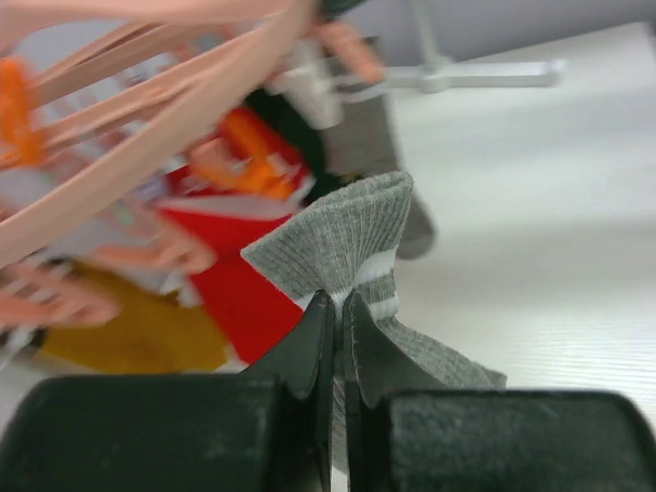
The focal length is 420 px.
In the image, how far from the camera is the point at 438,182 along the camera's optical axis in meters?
0.572

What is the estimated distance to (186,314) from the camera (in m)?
0.412

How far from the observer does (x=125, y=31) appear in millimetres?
261

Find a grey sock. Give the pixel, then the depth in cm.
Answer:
(347, 237), 13.9 cm

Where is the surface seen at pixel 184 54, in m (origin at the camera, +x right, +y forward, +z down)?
(-0.087, 0.255, -0.115)

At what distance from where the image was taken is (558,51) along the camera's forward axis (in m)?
0.616

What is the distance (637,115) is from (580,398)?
619mm

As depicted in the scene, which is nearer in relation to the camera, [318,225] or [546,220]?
[318,225]

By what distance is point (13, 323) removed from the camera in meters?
0.257

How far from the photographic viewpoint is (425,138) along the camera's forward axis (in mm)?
626

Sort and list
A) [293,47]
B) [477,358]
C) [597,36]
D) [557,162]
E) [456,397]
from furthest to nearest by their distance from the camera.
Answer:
[597,36] > [557,162] > [477,358] > [293,47] > [456,397]

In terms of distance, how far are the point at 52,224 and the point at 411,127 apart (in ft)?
1.844

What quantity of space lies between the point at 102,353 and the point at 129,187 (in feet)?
0.729

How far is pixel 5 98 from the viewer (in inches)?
9.33

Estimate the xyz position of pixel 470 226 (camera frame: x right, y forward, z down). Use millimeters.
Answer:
(175, 513, -24)

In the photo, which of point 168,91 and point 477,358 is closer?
point 168,91

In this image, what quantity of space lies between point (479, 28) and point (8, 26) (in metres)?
0.629

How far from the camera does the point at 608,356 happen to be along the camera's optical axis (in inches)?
14.92
